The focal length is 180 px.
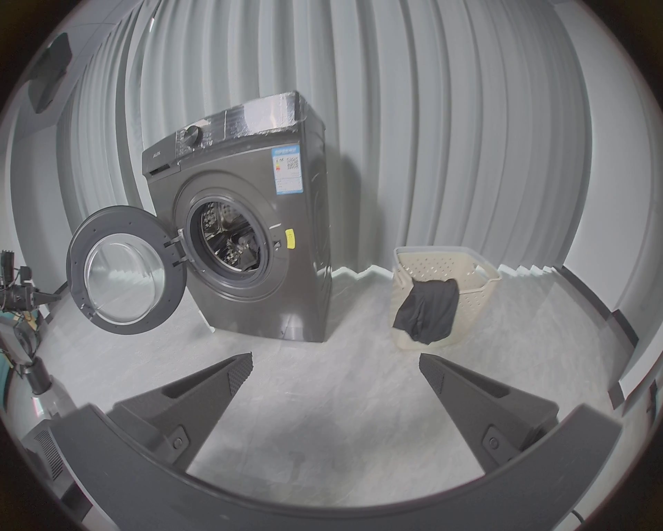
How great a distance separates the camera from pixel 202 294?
649mm

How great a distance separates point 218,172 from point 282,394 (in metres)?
0.740

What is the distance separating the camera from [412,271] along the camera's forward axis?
0.749 m

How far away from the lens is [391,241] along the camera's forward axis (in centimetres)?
105.6

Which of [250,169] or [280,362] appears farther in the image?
[280,362]

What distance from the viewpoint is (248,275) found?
618 millimetres

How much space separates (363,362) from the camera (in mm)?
646

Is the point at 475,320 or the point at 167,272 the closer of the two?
the point at 167,272

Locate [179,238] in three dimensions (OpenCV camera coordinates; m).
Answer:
(-0.545, -0.093, 0.513)

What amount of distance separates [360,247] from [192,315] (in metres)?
1.080

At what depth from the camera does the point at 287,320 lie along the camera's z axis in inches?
25.86

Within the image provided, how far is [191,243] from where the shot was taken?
530 millimetres

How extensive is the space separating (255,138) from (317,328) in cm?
64.0

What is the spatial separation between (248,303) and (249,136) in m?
0.544

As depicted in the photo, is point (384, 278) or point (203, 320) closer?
point (203, 320)

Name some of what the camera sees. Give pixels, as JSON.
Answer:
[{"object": "basket", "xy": [446, 277]}]

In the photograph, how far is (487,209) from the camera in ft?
2.830

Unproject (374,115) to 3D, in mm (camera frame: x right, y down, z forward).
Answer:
(208, -742, 721)
